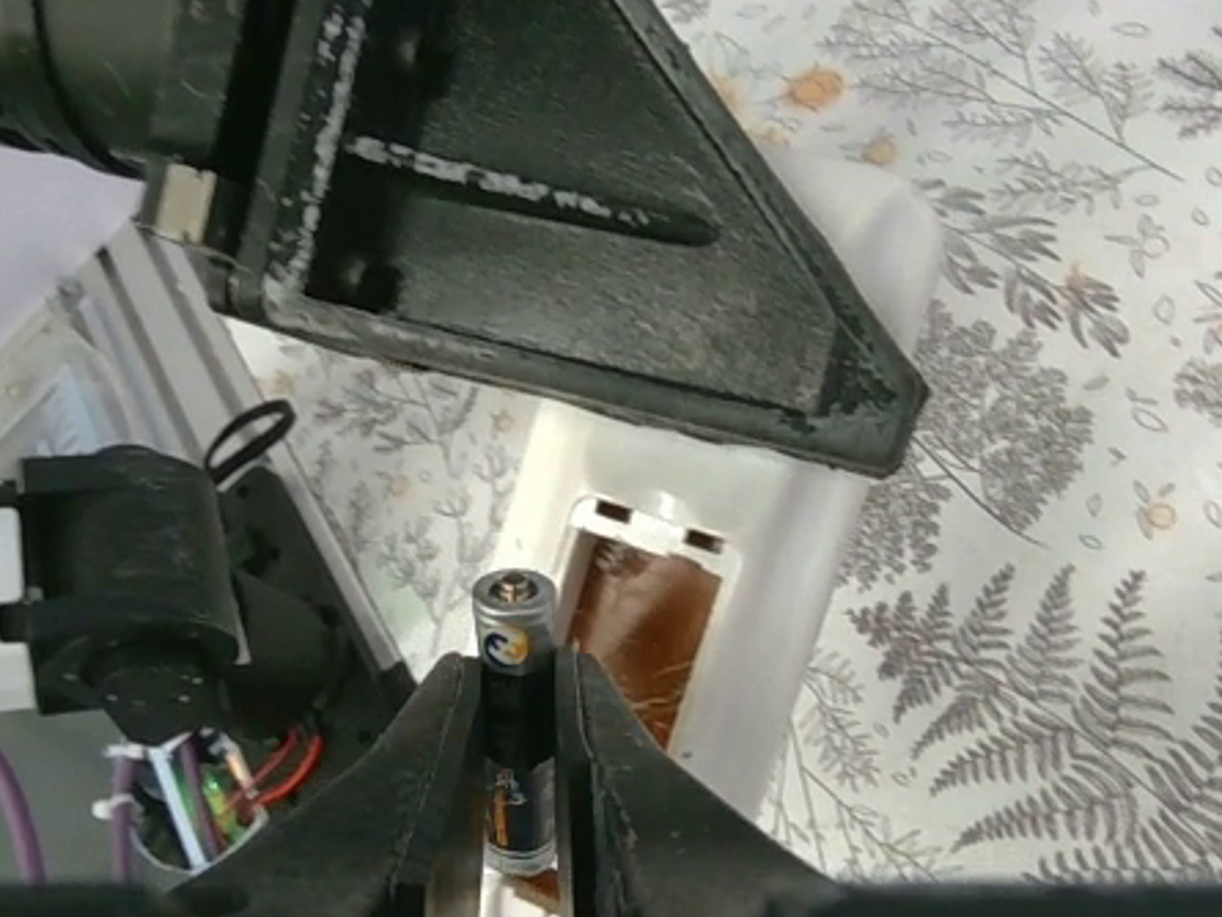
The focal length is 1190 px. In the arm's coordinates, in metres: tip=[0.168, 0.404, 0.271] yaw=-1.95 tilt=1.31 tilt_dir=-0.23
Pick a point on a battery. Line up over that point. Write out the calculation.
Battery: at (509, 591)
Going straight down, the gripper lands at: (941, 887)
Offset right in the picture ≈ 0.005 m (as if seen from straight overhead; perspective puts the point's pixel left of the landing spot)
Offset up in the picture ≈ 0.007 m
Picture right, in the arm's axes = (cos(yaw), sin(yaw)) = (cos(-1.95), sin(-1.95)) = (-0.370, -0.929)
Picture up, in the arm's axes = (-sin(yaw), cos(yaw)) = (0.929, -0.370)
Move = offset right × picture right + offset up × picture up = 0.005 × (-0.370, -0.929) + 0.007 × (0.929, -0.370) = (0.005, -0.007) m
New position = tip + move = (0.168, 0.404) + (0.005, -0.007) = (0.173, 0.397) m
Length of the move = √(0.005² + (-0.007)²) = 0.009 m
Lined up before the move (within 0.02 m)? 0.009 < 0.02, so yes
